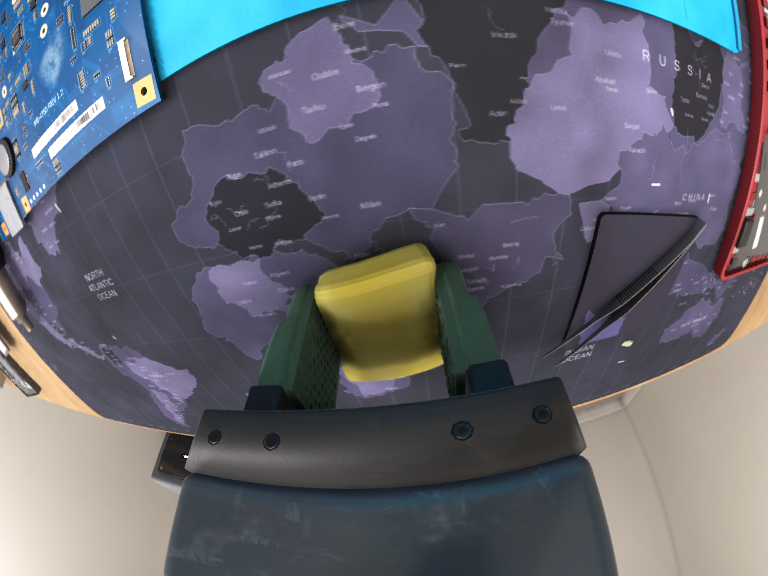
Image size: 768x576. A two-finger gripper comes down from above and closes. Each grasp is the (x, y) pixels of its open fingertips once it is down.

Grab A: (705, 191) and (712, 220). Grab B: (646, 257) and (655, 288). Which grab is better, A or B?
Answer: B

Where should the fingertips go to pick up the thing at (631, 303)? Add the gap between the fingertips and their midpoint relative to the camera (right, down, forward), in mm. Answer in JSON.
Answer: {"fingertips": [[623, 276], [637, 307]], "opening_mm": 34, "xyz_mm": [129, 3, 122]}

